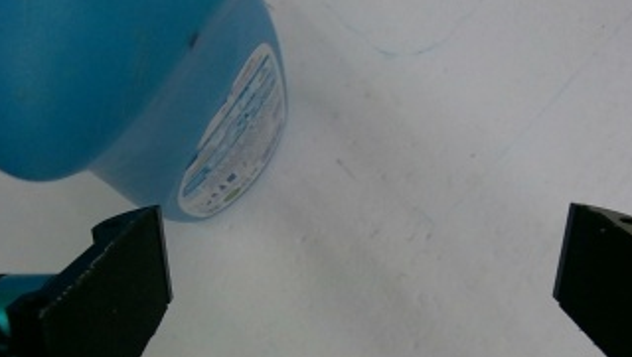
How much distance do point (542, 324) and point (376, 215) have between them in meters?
0.11

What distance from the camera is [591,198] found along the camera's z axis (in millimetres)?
250

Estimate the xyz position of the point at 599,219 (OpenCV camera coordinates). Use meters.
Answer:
(0.056, 0.008, 0.084)

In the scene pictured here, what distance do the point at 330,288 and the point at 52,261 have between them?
0.503ft

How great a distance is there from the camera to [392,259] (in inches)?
9.42

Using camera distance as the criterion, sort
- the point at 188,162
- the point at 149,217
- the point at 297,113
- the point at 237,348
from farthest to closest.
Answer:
the point at 297,113 > the point at 237,348 > the point at 188,162 > the point at 149,217

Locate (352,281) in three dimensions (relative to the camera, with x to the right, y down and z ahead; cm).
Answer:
(2.0, 5.7, 23.6)

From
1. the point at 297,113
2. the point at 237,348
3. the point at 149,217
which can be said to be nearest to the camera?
the point at 149,217

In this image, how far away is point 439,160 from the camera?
0.817 ft

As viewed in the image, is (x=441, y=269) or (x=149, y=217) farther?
(x=441, y=269)

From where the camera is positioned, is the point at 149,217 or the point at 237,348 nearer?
the point at 149,217

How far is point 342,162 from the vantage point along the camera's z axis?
0.25m

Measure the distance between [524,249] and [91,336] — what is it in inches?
9.21

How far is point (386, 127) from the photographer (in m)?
0.25

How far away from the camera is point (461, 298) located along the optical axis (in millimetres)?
237

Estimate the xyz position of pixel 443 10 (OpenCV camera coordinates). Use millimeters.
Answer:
(77, -102, 264)

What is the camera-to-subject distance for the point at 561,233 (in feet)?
0.81

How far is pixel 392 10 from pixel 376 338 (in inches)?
7.55

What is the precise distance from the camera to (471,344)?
234 millimetres

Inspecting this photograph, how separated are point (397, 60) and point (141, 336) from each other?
217 millimetres

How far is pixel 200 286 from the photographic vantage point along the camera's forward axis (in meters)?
0.23

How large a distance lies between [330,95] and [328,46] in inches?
1.20
